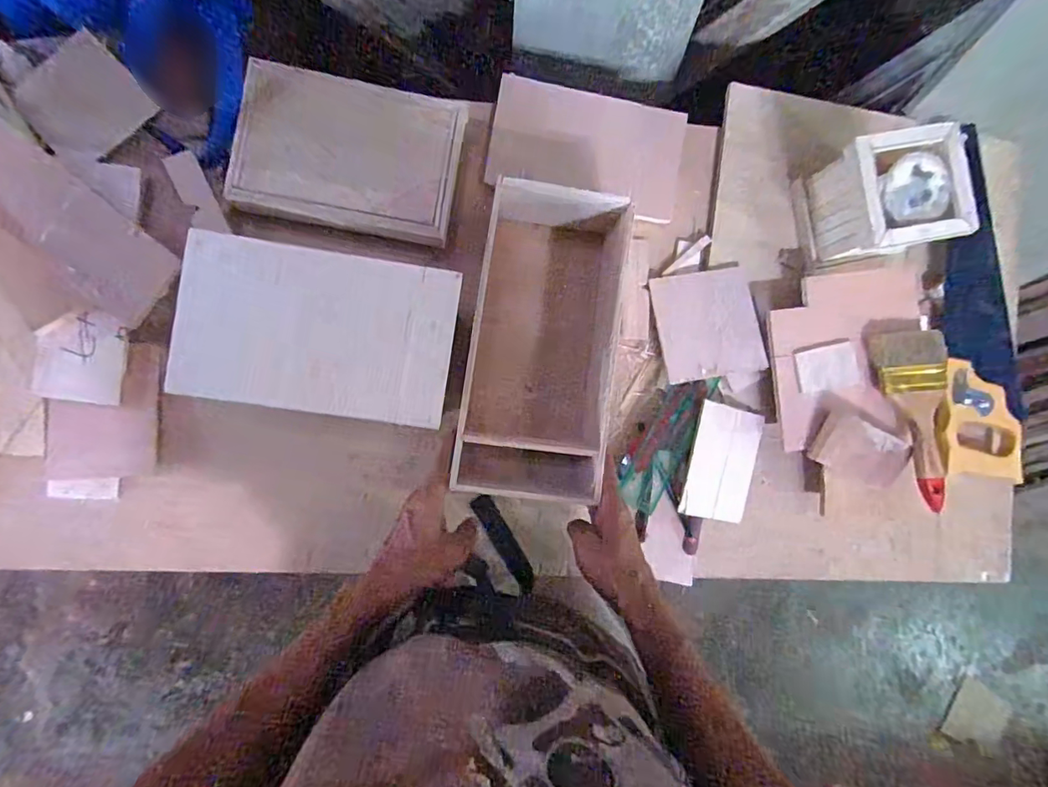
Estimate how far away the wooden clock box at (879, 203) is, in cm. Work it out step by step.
Edges: (803, 220), (973, 190)
Physical size ≈ 18.8 cm
Apparent size = √((973 − 803)² + (220 − 190)²) = 173 px
Focal length ≈ 510 px
Depth = focal length × physical size / apparent size = 510 × 18.8 / 173 = 55.4 cm
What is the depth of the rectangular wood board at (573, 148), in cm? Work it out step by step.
Edges: (492, 127), (679, 170)
Physical size ≈ 21.4 cm
Apparent size = √((679 − 492)² + (170 − 127)²) = 192 px
Depth = focal length × physical size / apparent size = 510 × 21.4 / 192 = 56.8 cm
